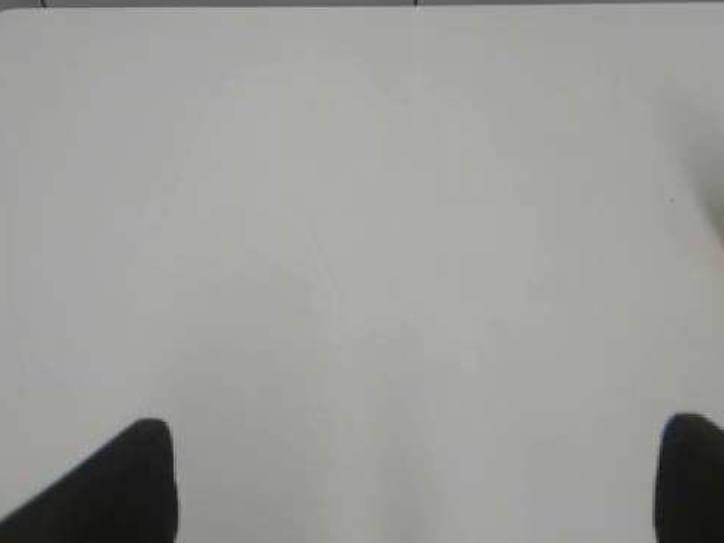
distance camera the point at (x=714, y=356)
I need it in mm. It's about 421 millimeters away.
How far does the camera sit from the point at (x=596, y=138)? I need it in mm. It's roughly 565 millimeters from the lens.
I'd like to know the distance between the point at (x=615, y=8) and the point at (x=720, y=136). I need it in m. approx 0.209 meters
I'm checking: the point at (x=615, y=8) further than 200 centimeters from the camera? nope
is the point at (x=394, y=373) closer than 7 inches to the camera nope
